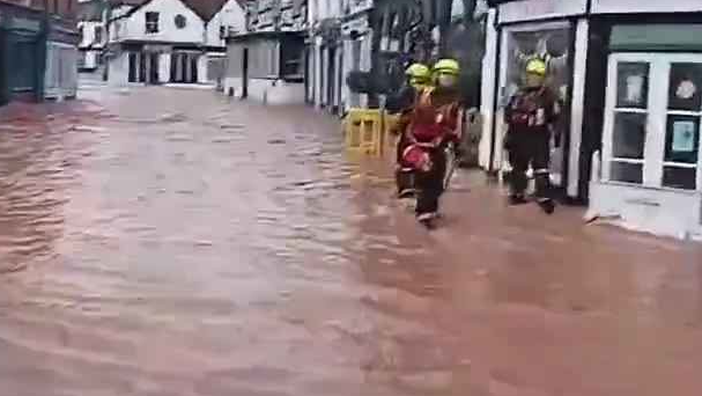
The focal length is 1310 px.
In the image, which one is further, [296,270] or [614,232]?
[614,232]

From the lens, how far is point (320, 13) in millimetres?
56429

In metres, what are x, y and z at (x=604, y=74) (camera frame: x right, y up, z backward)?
(3.00, 1.46, -15.57)

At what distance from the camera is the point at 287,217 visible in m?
14.8

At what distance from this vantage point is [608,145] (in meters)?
15.4

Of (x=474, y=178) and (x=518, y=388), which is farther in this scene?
(x=474, y=178)

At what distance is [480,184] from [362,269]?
26.5 ft

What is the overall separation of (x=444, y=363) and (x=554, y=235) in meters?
6.19

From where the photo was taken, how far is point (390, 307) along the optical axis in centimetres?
967

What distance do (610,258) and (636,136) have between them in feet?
10.1

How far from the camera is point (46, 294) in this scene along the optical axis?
973cm

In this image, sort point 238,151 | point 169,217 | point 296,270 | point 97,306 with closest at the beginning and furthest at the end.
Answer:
point 97,306 → point 296,270 → point 169,217 → point 238,151

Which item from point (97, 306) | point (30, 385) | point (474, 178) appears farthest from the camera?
point (474, 178)

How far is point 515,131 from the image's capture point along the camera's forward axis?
16313 millimetres

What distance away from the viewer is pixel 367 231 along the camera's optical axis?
45.2 feet

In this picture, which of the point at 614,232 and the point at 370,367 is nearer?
the point at 370,367

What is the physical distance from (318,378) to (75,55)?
5045 cm

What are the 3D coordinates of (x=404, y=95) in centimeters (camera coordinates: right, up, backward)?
(96, 184, -2362)

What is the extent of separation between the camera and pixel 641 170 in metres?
14.9

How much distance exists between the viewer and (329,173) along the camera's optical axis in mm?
20670

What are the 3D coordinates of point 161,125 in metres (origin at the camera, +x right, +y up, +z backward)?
(-4.92, 1.87, -33.96)

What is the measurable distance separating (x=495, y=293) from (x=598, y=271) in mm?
1674

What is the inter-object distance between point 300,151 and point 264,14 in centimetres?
5206
